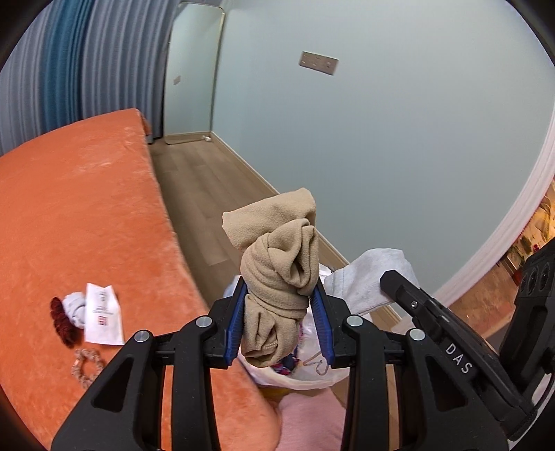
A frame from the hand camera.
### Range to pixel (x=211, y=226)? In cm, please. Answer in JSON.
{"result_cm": 113.7}

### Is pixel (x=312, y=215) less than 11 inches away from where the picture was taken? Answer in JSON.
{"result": true}

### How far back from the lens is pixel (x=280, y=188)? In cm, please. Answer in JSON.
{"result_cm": 137.5}

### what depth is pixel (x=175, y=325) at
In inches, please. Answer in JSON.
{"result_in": 11.5}

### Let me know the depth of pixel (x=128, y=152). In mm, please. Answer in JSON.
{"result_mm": 630}

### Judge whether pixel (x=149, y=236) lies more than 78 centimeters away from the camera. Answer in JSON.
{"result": false}

